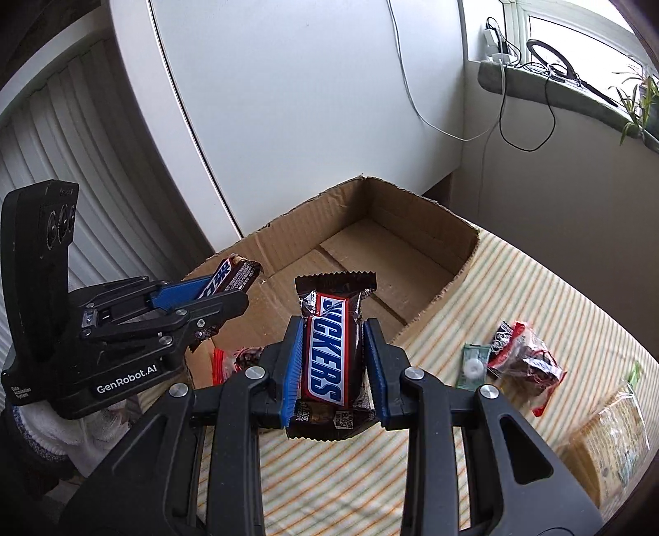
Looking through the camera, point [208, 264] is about 0.233 metres away.
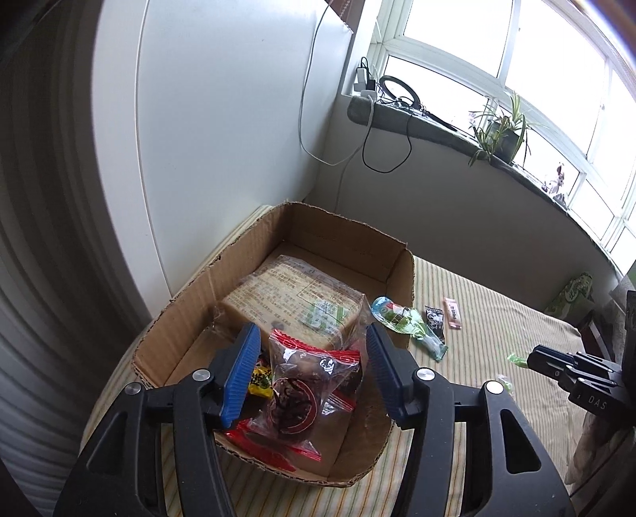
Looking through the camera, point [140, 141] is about 0.127 metres away.
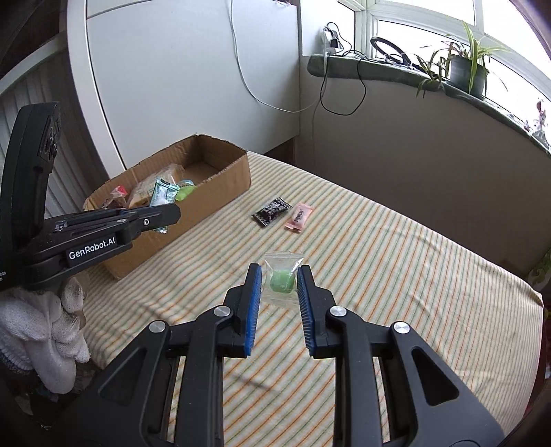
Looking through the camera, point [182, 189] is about 0.235 metres away.
